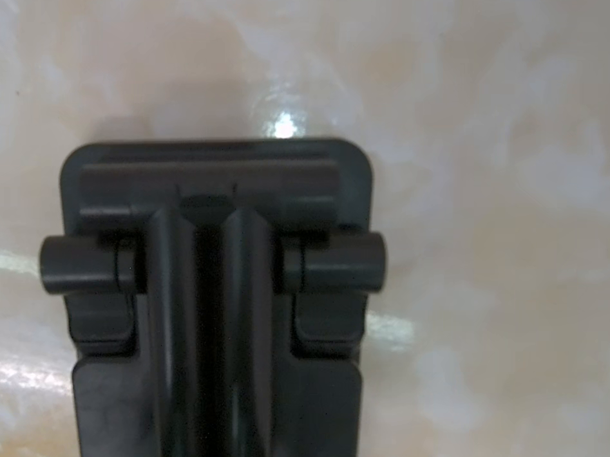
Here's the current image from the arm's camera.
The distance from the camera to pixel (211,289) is 8.0 cm.
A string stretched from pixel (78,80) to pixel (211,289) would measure 5.6 cm.
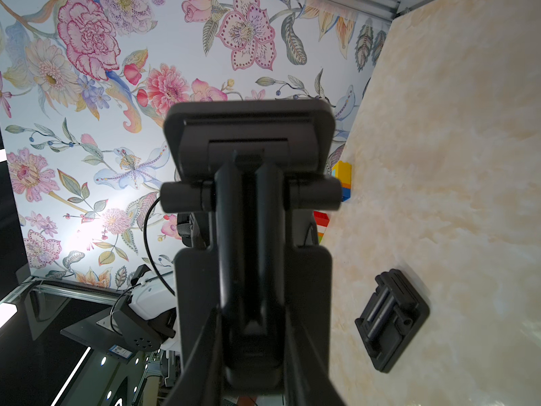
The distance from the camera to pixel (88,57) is 52.8 cm.
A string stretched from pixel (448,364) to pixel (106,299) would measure 100.4 cm.
